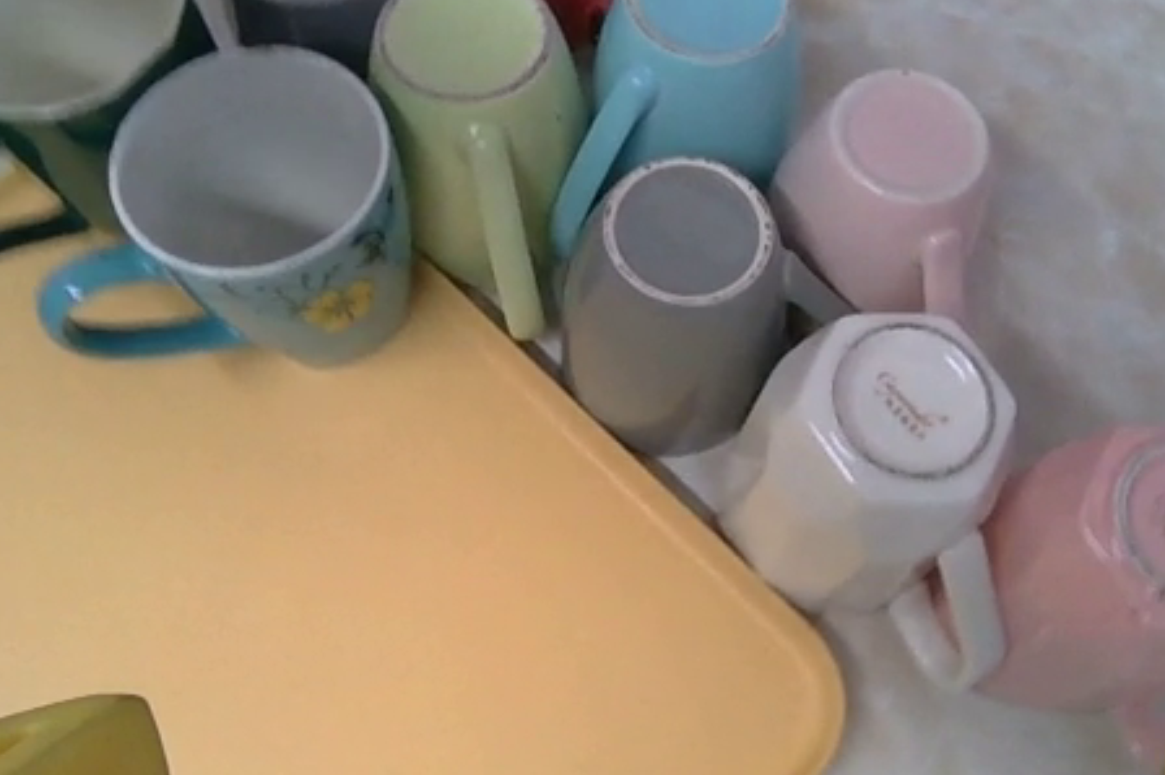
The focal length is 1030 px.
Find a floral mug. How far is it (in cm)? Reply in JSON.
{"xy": [258, 206], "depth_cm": 36.5}
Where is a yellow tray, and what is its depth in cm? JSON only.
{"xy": [352, 583], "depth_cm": 35.7}
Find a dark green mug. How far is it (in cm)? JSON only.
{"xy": [37, 24], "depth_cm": 33.6}
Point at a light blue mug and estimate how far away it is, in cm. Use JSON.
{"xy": [700, 24], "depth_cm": 34.0}
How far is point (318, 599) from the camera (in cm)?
35.4
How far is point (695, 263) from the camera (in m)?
0.306
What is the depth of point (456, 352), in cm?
39.3
